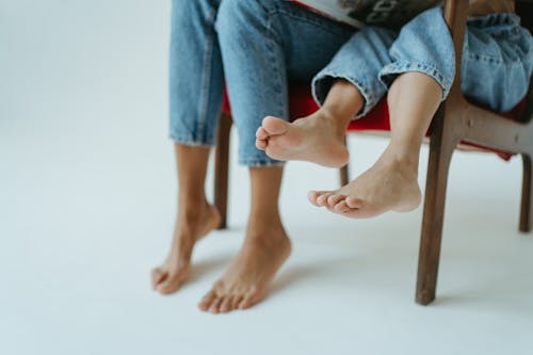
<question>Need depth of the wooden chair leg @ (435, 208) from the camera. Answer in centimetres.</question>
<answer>162.4 cm</answer>
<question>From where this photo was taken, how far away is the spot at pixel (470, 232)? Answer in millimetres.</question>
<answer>2098 mm</answer>
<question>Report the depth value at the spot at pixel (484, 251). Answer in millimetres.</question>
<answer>1962 mm</answer>
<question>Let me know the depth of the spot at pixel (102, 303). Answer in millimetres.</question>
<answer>1634 mm</answer>
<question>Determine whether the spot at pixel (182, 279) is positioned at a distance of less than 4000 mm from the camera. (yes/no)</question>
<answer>Yes</answer>
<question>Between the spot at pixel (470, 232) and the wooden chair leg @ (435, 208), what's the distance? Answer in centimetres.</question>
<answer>51.0 cm</answer>
